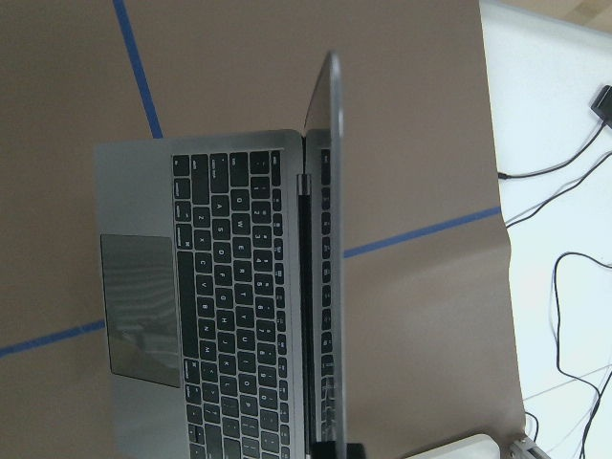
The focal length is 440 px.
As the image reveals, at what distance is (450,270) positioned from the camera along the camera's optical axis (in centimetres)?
59.4

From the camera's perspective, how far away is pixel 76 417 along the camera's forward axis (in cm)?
51.4

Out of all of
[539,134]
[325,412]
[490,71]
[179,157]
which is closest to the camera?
[325,412]

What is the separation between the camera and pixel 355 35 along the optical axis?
1.635 feet

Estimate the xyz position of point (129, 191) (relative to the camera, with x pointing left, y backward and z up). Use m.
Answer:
(0.118, -0.297, 0.027)

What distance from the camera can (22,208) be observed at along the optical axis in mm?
455

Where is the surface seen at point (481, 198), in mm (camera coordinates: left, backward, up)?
(-230, -582, 43)

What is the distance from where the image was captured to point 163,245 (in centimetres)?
29.3

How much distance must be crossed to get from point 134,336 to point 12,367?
274mm

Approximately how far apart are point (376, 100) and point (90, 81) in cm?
30.8

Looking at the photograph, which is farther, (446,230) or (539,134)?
(539,134)

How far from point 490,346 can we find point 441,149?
29.7 centimetres

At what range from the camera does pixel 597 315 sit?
82.1 centimetres

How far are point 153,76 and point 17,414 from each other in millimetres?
405

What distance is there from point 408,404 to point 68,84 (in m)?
0.58

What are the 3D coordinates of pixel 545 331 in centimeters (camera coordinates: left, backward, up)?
(-43.2, -79.9, -18.0)

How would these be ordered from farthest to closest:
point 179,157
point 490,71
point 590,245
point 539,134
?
point 590,245, point 539,134, point 490,71, point 179,157

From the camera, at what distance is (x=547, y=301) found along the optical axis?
0.79 metres

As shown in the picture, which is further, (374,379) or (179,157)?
(374,379)

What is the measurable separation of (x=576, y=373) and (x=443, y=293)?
0.45m

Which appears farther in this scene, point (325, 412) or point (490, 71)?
point (490, 71)

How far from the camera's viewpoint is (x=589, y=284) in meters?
0.80

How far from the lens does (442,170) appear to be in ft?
1.84
